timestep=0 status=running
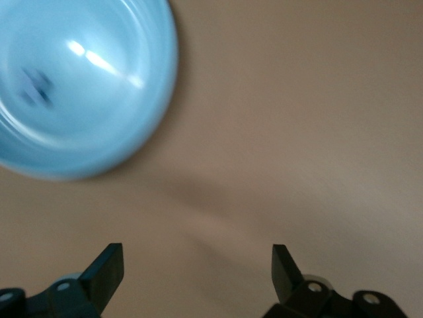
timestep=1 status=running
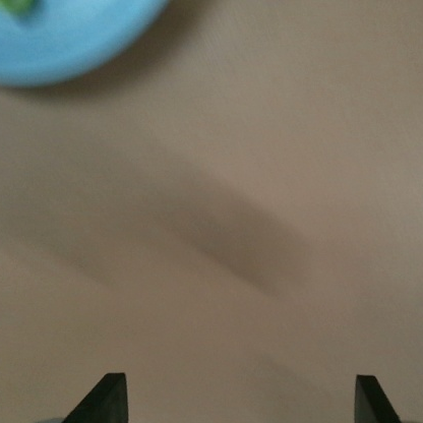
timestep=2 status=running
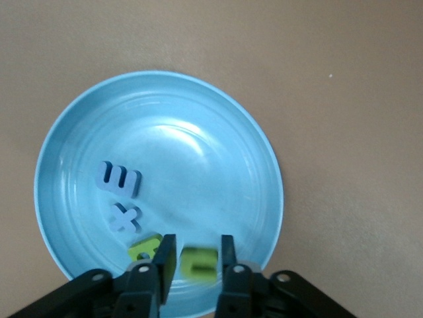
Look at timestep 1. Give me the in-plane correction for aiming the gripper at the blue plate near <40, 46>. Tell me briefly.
The move is 10.0 cm to the left and 15.8 cm up.
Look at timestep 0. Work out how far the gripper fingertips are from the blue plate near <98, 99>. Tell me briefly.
The fingertips are 15.5 cm from the blue plate near <98, 99>.
